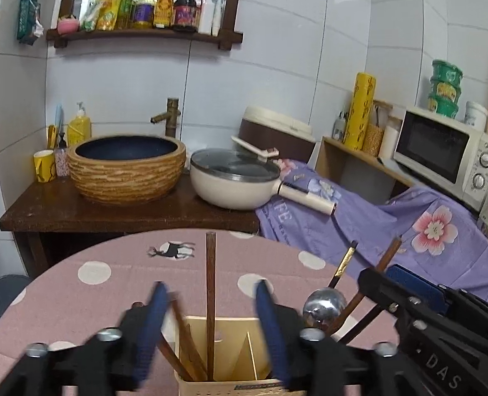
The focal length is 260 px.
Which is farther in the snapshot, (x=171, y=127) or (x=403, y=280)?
(x=171, y=127)

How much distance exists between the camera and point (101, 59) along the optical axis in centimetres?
78.1

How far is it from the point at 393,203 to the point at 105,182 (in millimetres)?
898

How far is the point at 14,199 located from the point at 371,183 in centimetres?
146.2

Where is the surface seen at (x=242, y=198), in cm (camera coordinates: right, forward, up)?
(-0.3, 71.9, -0.2)

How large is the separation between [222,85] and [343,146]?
600mm

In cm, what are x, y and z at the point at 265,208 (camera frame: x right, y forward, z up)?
(6.6, 78.9, -3.4)

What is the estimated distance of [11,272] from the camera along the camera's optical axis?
0.601m

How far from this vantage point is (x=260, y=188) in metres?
0.718

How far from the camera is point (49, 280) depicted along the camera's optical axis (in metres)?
0.364

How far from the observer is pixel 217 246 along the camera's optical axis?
0.584m

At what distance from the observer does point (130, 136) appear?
2.872ft

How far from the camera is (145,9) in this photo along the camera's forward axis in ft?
2.234

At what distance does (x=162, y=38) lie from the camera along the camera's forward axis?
82.6 centimetres

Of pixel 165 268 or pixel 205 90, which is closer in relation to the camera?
pixel 165 268

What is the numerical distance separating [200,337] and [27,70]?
968mm

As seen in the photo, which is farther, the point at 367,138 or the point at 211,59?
the point at 367,138
